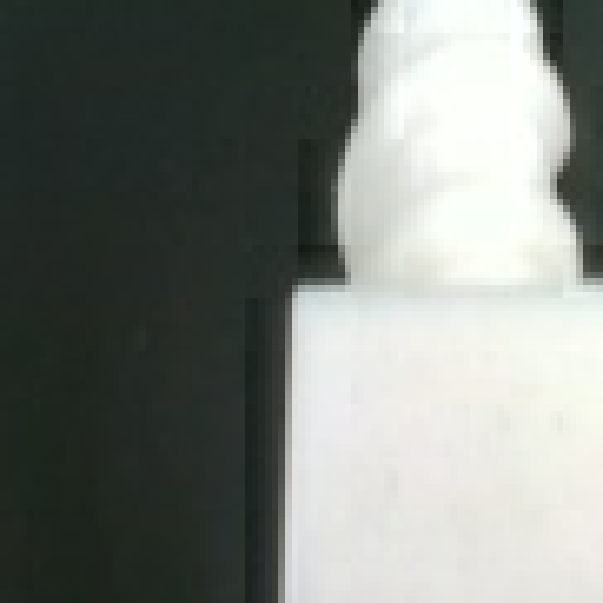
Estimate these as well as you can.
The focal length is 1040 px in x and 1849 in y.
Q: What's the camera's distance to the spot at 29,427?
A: Close to 0.167 m.
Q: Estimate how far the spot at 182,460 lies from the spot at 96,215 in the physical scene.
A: I get 0.029 m.
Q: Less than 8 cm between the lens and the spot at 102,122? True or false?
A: False.
